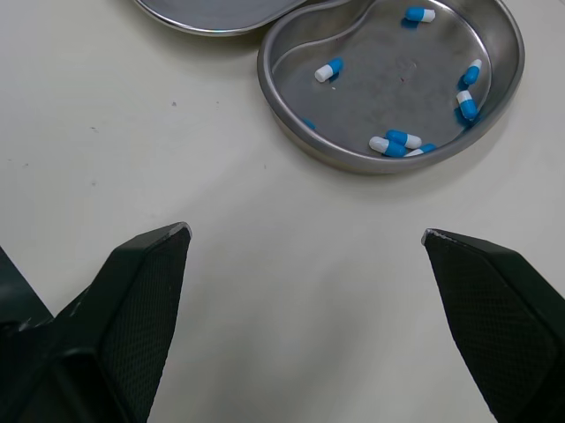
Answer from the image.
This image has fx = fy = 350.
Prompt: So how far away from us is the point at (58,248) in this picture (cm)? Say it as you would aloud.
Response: fifteen centimetres

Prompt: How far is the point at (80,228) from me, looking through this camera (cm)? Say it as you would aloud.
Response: fifteen centimetres

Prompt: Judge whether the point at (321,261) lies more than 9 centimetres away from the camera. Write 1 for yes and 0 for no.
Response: 1

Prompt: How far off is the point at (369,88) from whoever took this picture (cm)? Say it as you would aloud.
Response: twenty-one centimetres

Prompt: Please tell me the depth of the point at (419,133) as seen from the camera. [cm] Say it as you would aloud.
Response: twenty centimetres

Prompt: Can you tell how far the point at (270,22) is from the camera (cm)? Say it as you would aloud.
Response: twenty centimetres

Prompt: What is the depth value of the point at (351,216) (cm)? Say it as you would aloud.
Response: eighteen centimetres

